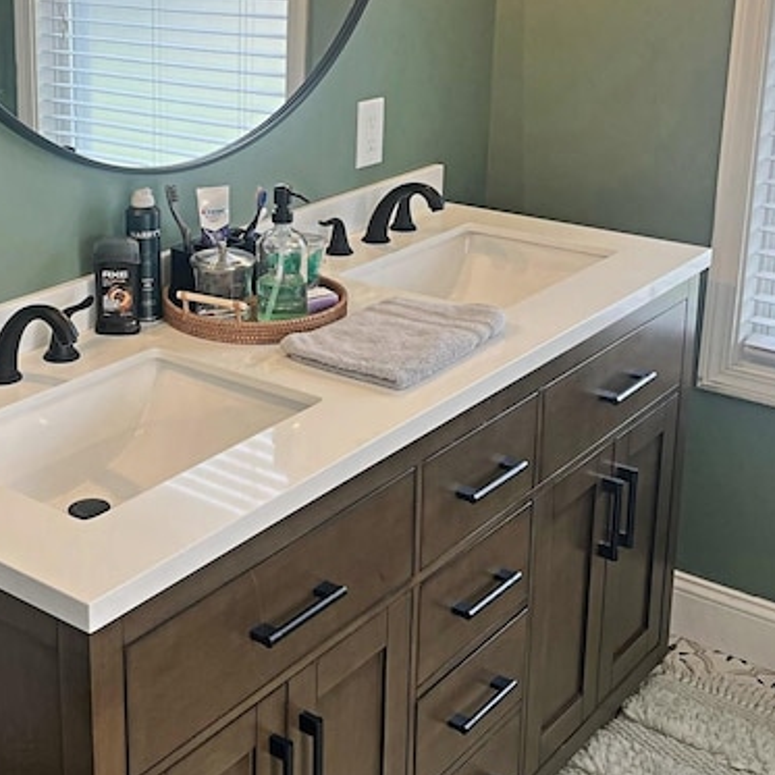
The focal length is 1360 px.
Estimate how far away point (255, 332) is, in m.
1.977
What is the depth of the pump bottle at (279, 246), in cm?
204.3
